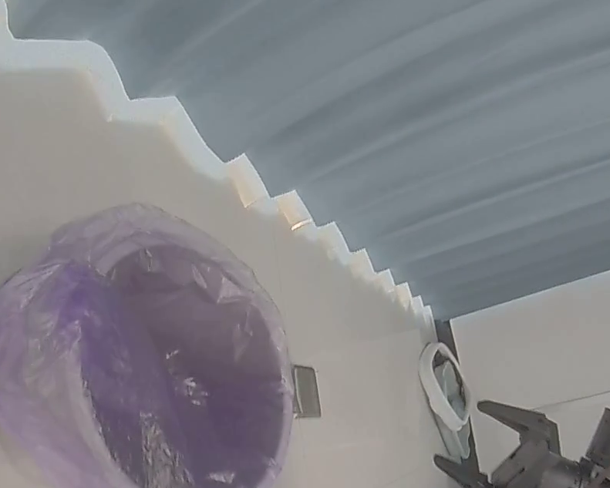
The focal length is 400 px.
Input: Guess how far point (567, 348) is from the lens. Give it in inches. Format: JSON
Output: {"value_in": 65.9}
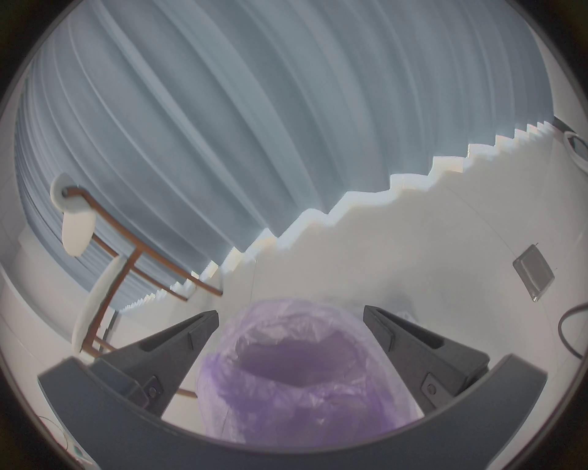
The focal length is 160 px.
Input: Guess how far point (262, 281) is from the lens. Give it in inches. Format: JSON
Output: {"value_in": 22.5}
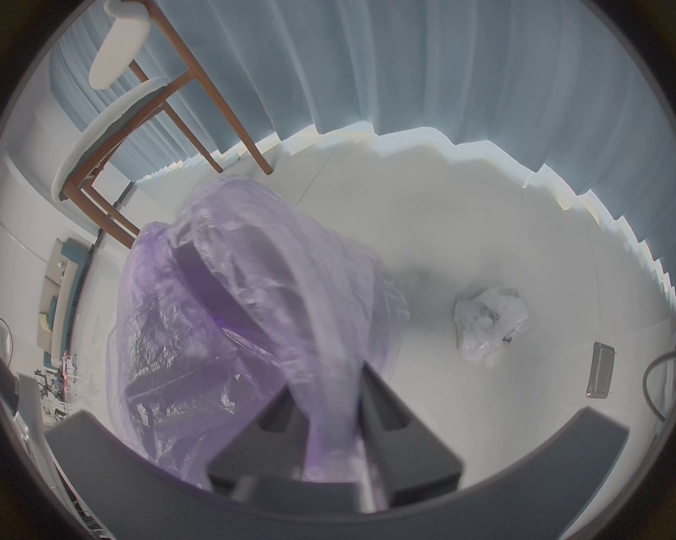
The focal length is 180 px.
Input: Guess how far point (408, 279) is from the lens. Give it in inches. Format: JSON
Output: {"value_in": 12.0}
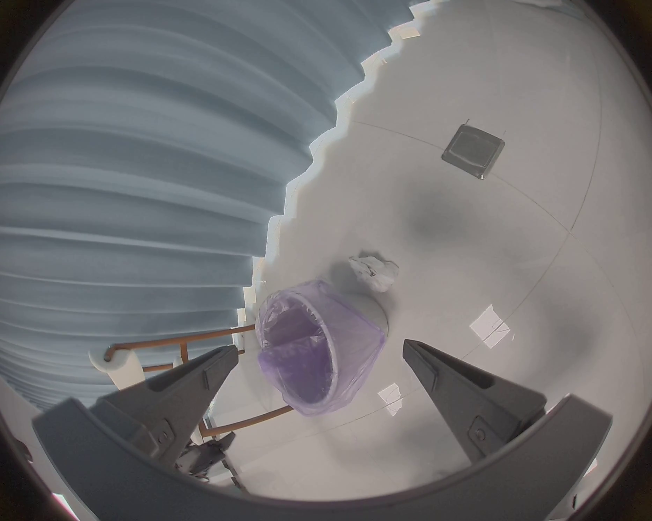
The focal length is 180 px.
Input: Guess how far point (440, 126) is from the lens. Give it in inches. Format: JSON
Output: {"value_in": 13.3}
